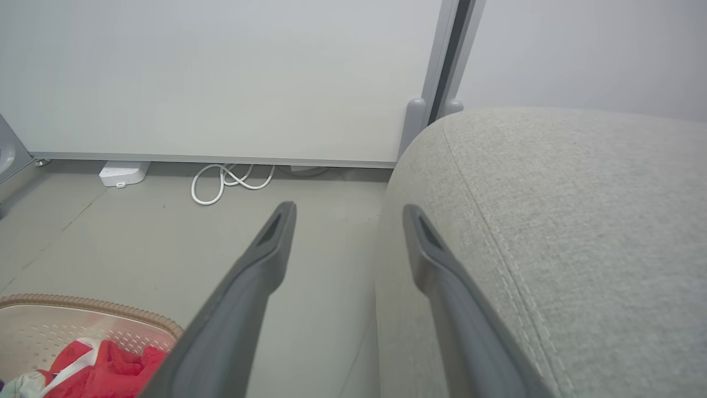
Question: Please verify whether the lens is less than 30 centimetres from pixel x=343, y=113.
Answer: Nope.

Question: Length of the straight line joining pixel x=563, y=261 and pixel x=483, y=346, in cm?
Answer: Close to 10.7 centimetres.

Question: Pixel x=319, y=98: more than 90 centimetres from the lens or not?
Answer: Nope.

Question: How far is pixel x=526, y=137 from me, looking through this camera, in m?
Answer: Maybe 0.216 metres.

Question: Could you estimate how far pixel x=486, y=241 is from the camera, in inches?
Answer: Pixel x=486, y=241 sits about 6.2 inches away.

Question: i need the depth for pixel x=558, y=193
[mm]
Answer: Estimated at 162 millimetres.

